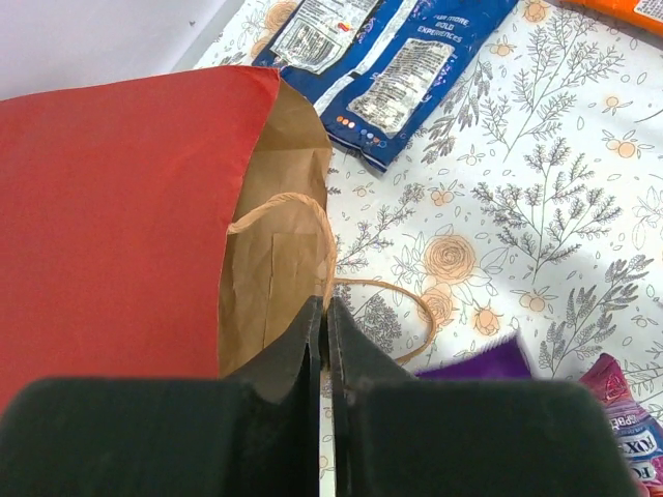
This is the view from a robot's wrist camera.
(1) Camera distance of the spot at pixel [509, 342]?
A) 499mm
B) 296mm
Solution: B) 296mm
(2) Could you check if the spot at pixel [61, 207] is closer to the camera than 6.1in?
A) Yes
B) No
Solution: B) No
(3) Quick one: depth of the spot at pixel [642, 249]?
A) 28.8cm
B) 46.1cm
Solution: A) 28.8cm
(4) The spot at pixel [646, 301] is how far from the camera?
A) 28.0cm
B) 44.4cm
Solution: A) 28.0cm
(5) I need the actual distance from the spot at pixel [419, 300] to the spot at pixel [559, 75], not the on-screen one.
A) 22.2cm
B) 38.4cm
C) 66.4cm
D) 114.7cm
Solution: A) 22.2cm
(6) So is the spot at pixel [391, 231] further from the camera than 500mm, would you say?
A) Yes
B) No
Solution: B) No
